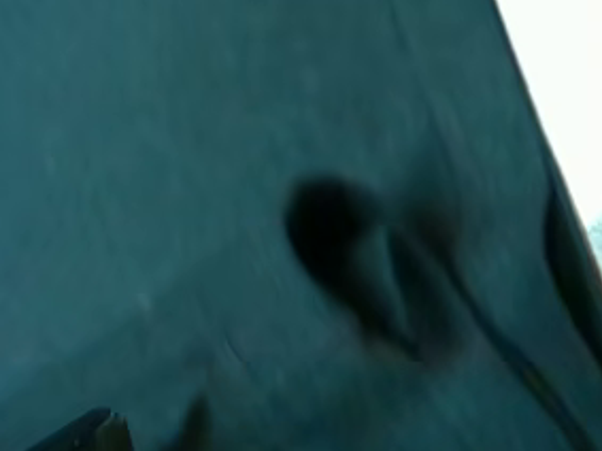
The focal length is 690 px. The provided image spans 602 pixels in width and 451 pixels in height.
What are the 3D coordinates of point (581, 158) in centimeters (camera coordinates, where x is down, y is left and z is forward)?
(-1.2, -5.2, 12.3)

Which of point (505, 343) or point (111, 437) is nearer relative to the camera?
point (111, 437)

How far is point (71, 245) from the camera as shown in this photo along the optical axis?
0.175 metres

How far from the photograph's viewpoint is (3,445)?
19.5 centimetres

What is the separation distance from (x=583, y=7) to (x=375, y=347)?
0.257 feet

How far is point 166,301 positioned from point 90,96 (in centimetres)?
5.2

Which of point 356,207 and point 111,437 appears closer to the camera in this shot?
point 111,437

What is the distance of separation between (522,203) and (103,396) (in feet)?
0.367

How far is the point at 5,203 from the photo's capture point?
0.603ft

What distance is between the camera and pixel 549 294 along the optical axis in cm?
12.7

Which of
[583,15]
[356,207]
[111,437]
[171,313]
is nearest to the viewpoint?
[111,437]

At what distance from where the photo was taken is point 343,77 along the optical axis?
142 mm

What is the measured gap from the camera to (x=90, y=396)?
0.585ft

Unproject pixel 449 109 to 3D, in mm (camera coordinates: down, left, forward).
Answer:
(-23, -30, 133)

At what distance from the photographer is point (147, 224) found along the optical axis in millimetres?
164

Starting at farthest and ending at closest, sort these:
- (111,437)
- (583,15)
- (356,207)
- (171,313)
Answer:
1. (171,313)
2. (356,207)
3. (583,15)
4. (111,437)

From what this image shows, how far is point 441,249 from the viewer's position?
0.445 ft

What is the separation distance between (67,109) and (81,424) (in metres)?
0.103

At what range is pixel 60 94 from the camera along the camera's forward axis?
6.83 inches

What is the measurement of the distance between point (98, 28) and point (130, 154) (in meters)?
0.031

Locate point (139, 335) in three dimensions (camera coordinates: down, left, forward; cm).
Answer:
(2.6, 3.7, 16.9)

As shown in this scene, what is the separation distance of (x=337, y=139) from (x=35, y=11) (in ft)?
0.285
